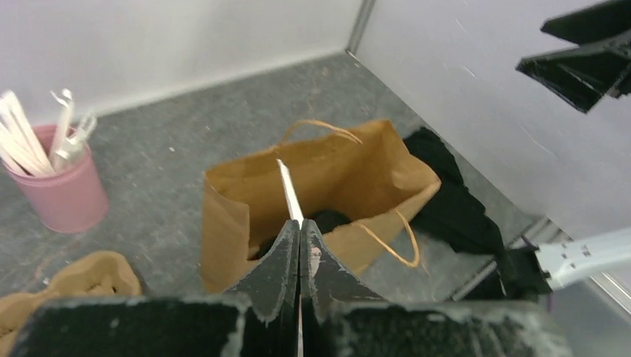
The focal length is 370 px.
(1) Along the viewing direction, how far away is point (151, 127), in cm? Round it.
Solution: 79 cm
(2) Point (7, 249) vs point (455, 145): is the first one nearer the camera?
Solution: yes
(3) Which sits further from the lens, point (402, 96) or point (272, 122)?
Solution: point (402, 96)
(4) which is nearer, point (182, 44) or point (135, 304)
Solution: point (135, 304)
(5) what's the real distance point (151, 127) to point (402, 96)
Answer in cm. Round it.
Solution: 68 cm
